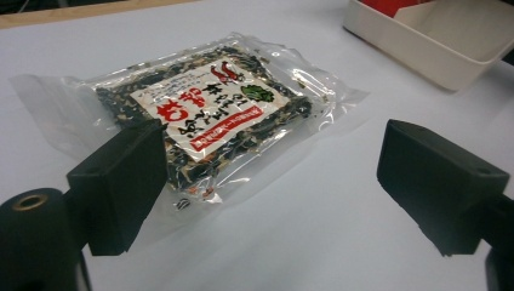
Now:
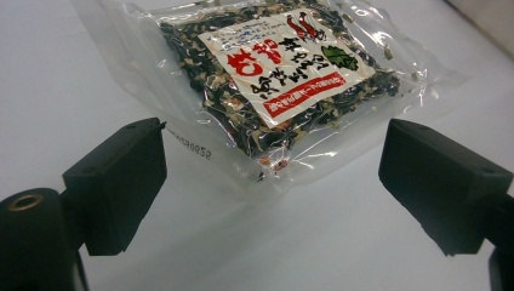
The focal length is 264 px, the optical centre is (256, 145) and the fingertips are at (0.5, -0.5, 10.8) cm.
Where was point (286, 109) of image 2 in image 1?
[210, 143]
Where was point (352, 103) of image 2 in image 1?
[270, 129]
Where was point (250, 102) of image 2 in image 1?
[178, 142]
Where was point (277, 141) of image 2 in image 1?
[203, 171]
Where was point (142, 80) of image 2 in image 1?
[77, 139]
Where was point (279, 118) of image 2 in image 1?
[204, 152]
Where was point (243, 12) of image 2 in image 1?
[171, 69]
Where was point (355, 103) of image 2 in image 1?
[273, 129]
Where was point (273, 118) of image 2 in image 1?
[199, 152]
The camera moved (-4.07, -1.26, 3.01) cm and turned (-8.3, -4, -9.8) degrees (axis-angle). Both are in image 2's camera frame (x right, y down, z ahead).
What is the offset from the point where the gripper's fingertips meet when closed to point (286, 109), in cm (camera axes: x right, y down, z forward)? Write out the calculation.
Match in image 1: (210, 143)
Lens distortion: small
With the camera's turn undone = (210, 143) rotated by (8.3, 4, 9.8) degrees = (233, 99)
Disparity in x = 233 − 286 = -53 px
Pixels from centre = 233 − 256 = -23 px
Depth = (focal length × move right − pixels from centre × move ahead) ÷ disparity = (264 × (-4.07) − (-23) × 3.01) ÷ (-53) = (-1074.48 − (-69.23)) ÷ (-53) = -1005.25 ÷ (-53) = 19.0 cm
Right of the camera = (x − centre x) × depth ÷ focal length = (286 − 256) × 19.0 ÷ 264 = 2.2 cm
Down from the camera = (y − centre y) × depth ÷ focal length = (109 − 145) × 19.0 ÷ 264 = -2.6 cm
From the fingertips = (right, down, depth) − fingertips = (2.2, -2.6, 19.0) − (0.5, -0.5, 10.8) = (1.7, -2.1, 8.2) cm
If I closed now, would that point be between the fingertips? no
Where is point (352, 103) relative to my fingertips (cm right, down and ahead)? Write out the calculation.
Match in image 1: (270, 129)
Lens distortion: small
With the camera's turn undone = (270, 129) rotated by (8.3, 4, 9.8) degrees = (295, 94)
Disparity in x = 295 − 352 = -57 px
Pixels from centre = 295 − 256 = 39 px
Depth = (focal length × move right − pixels from centre × move ahead) ÷ disparity = (264 × (-4.07) − 39 × 3.01) ÷ (-57) = (-1074.48 − 117.39) ÷ (-57) = -1191.87 ÷ (-57) = 20.9 cm
Right of the camera = (x − centre x) × depth ÷ focal length = (352 − 256) × 20.9 ÷ 264 = 7.6 cm
Down from the camera = (y − centre y) × depth ÷ focal length = (103 − 145) × 20.9 ÷ 264 = -3.3 cm
From the fingertips = (right, down, depth) − fingertips = (7.6, -3.3, 20.9) − (0.5, -0.5, 10.8) = (7.1, -2.8, 10.1) cm
If I closed now, would that point be between the fingertips? no
